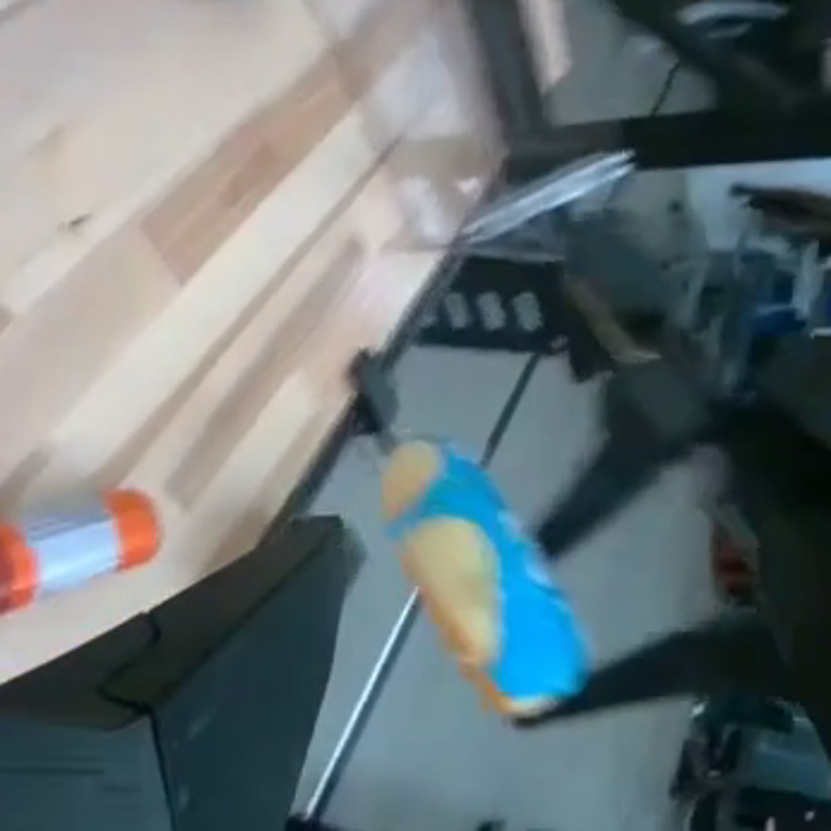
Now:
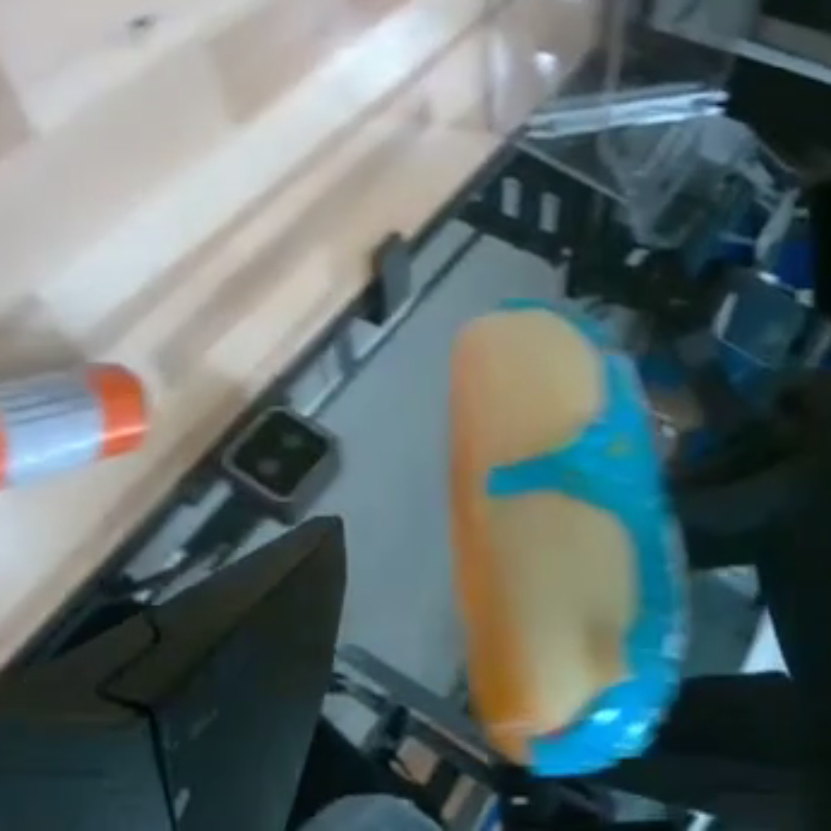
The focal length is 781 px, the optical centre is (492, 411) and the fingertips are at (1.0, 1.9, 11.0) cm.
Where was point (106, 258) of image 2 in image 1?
[96, 406]
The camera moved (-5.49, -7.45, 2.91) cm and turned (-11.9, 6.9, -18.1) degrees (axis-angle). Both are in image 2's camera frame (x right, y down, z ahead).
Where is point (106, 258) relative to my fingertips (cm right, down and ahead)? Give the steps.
Same point in image 1: (96, 406)
Lens distortion: small
Corrected for the turn = (96, 406) rotated by (11.9, -6.9, 18.1) degrees = (2, 82)
Shift in y = 82 - 258 = -176 px
Pixels from centre = 82 - 411 = -329 px
Depth = (focal length * move down - pixels from centre * move ahead) / shift = (781 * (-7.45) - (-329) * 2.91) / (-176) = (-5818.45 - (-957.39)) / (-176) = -4861.06 / (-176) = 27.6 cm
Right of the camera = (x - centre x) * depth / focal length = (106 - 492) * 27.6 / 781 = -13.6 cm
Down from the camera = (y - centre y) * depth / focal length = (258 - 411) * 27.6 / 781 = -5.4 cm
Offset = (right, down, depth) - fingertips = (-13.6, -5.4, 27.6) - (1.0, 1.9, 11.0) = (-14.6, -7.3, 16.6) cm
Would the fingertips close on that exact spot? no
